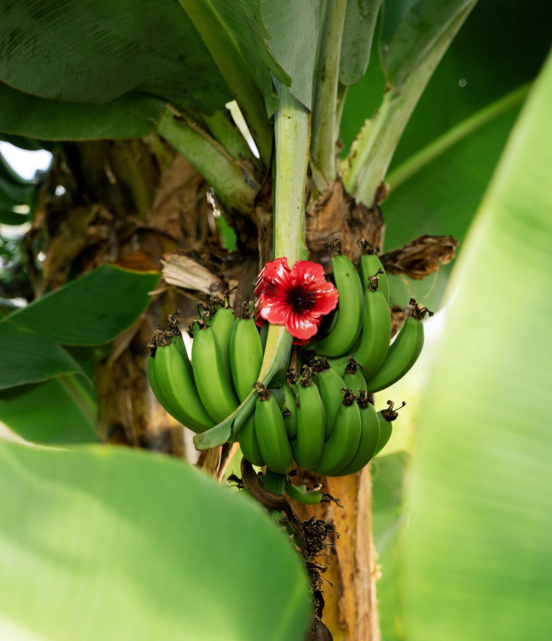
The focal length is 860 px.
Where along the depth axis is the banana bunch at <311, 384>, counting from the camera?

That's 42.8in.

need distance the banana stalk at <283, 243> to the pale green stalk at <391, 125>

15.2in

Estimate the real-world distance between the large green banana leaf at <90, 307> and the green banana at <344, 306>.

The distance is about 22.4in.

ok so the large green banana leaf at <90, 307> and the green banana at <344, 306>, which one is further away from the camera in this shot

Looks like the large green banana leaf.

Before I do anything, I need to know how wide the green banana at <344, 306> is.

I'd say 1.2in.

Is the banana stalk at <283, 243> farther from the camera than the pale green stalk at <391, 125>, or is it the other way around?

Farther: the pale green stalk

